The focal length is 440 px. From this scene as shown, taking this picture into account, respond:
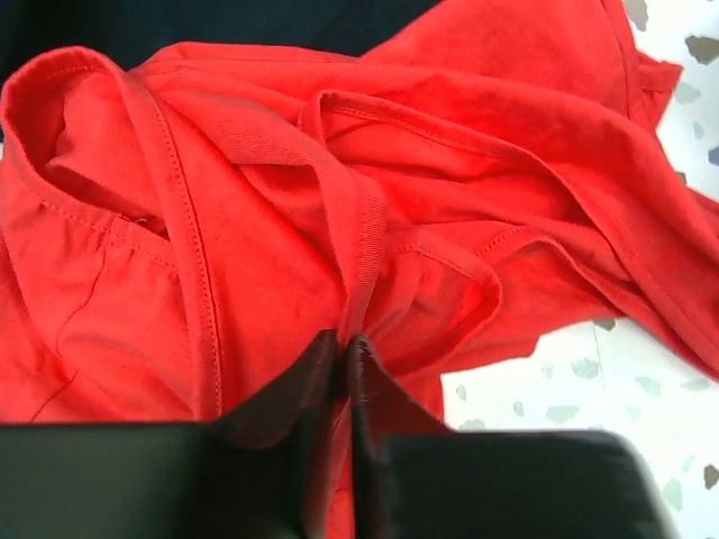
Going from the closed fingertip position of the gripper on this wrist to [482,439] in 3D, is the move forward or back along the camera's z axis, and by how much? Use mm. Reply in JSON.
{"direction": "back", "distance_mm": 115}

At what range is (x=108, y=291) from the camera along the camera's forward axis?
0.17 m

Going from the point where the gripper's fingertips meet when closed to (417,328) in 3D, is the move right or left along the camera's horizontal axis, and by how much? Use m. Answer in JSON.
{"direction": "right", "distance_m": 0.029}

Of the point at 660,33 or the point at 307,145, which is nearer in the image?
the point at 307,145

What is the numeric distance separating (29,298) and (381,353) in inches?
5.66

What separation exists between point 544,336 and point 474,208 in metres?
0.09

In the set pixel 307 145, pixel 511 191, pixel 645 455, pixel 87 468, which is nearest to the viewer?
pixel 87 468

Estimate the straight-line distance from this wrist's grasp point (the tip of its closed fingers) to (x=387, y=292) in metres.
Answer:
0.02

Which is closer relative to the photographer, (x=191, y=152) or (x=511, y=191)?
(x=191, y=152)

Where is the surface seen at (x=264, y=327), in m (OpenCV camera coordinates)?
(-0.037, 0.020, 0.159)

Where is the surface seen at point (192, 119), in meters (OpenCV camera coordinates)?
(-0.061, -0.054, 0.152)

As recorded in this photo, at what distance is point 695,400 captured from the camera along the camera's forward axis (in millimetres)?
229

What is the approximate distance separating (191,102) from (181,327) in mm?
80

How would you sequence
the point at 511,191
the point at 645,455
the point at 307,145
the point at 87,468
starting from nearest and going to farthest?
the point at 87,468, the point at 307,145, the point at 511,191, the point at 645,455

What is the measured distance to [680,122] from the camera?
230 millimetres

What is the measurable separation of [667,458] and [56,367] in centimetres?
30.2

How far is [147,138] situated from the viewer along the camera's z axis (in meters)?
0.14

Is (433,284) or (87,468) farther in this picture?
(433,284)

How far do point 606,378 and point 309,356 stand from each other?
183 millimetres

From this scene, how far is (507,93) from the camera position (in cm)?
18.5

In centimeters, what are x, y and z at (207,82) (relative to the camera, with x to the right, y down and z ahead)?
(-5.9, -7.1, 16.1)

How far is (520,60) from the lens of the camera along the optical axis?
198 millimetres

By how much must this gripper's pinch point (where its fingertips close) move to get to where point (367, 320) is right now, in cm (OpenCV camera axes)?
(0.9, -0.8, 0.3)

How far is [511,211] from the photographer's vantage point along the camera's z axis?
197 millimetres

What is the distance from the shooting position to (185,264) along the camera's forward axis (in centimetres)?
15.1

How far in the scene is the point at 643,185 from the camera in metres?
0.19

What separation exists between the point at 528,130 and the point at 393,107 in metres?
0.06
